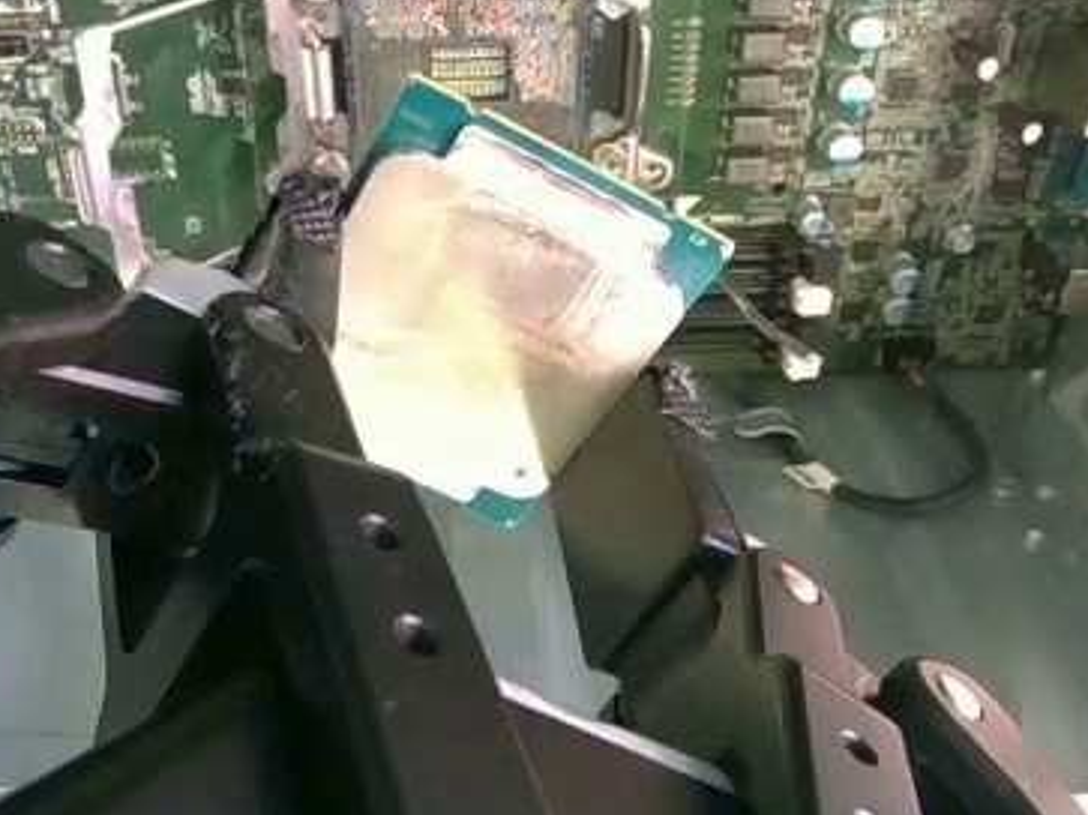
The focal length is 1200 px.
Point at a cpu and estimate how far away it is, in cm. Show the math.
Location: (502, 328)
Endpoints: (342, 236), (628, 388)
Size in the image = sqrt((628 - 342)**2 + (388 - 236)**2) = 324 px
Real size ~ 4.1 cm
Depth = focal length * real size / size in the image = 1200 * 4.1 / 324 = 15.2 cm
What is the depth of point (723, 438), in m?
0.32
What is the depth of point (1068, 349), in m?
0.31
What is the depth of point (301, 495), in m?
0.09
